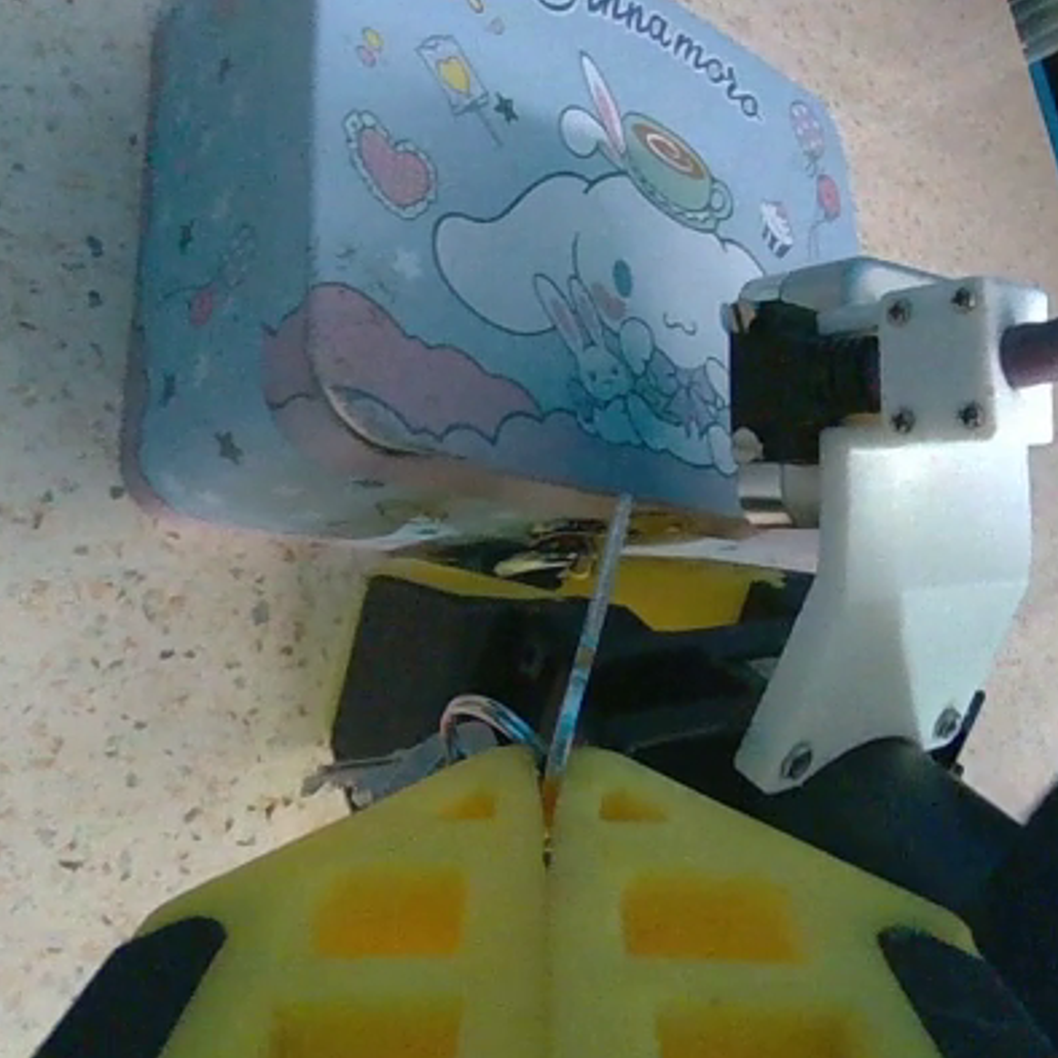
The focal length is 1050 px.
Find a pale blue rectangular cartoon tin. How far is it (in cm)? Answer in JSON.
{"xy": [471, 183], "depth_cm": 18.5}
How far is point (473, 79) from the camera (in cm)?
19.1
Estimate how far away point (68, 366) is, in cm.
20.7
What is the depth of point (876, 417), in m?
0.140
